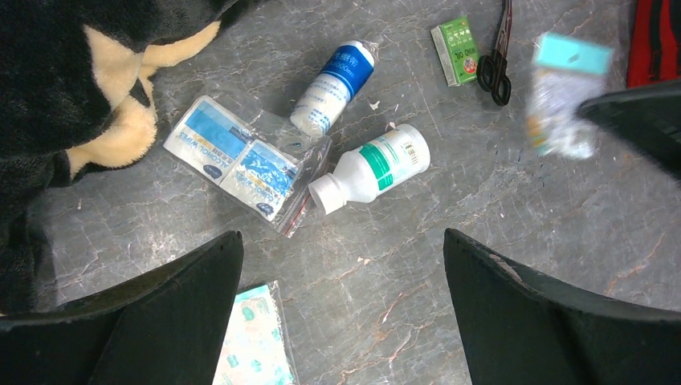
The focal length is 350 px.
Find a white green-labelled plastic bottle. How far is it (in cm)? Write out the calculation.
Location: (381, 164)
Edge pixels: (314, 199), (425, 142)
Apparent span = √((425 - 314)² + (199 - 142)²) = 125 px
Real span ≈ 10.3 cm
Distance from the camera = focal length × real span / apparent span = 350 × 10.3 / 125 = 28.8 cm
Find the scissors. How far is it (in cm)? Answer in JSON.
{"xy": [492, 79], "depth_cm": 34.4}
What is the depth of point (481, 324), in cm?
10.6
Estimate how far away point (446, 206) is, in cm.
34.8
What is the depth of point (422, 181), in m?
0.337
